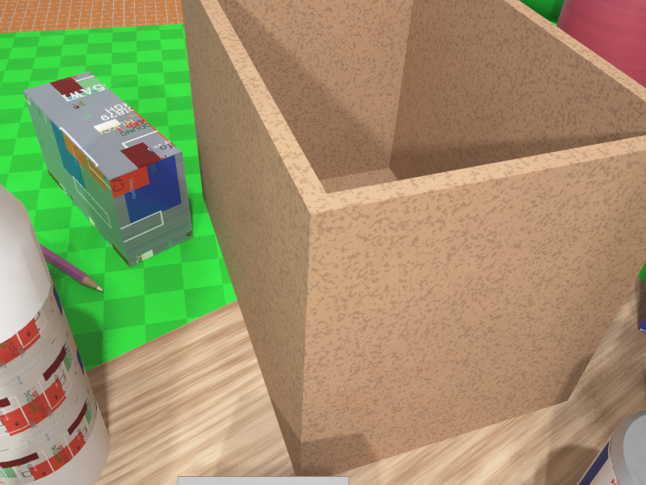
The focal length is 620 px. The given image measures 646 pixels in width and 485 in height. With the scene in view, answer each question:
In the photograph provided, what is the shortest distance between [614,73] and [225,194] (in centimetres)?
25.6

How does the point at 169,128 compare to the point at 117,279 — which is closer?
the point at 117,279

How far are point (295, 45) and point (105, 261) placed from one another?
0.788 feet

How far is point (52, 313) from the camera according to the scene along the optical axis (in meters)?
0.295

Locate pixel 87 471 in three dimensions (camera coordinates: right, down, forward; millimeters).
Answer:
(-140, 136, 365)

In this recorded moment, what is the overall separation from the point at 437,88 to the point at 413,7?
0.074 m

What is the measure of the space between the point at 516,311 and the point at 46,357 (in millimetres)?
241

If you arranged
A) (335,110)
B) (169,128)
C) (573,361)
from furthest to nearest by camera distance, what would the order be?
(169,128)
(335,110)
(573,361)

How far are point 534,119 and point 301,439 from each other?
245mm

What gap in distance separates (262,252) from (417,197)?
12.3 centimetres

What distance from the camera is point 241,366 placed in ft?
1.461

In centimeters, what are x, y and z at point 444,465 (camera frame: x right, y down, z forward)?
(7.8, 14.3, 39.6)

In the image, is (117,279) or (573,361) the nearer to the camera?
(573,361)

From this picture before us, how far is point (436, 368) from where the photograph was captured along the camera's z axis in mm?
343

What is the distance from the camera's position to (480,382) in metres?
0.373

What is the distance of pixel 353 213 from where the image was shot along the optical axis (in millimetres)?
240

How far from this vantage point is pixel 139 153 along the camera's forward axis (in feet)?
1.570

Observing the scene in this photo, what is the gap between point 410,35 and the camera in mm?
531

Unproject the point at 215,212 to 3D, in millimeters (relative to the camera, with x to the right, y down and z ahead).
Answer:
(-91, -25, 519)

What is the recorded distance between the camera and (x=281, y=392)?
37.7 cm

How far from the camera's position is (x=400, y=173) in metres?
0.605

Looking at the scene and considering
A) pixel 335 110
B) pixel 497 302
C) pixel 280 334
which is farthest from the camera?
pixel 335 110

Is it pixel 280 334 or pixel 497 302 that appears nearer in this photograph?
pixel 497 302
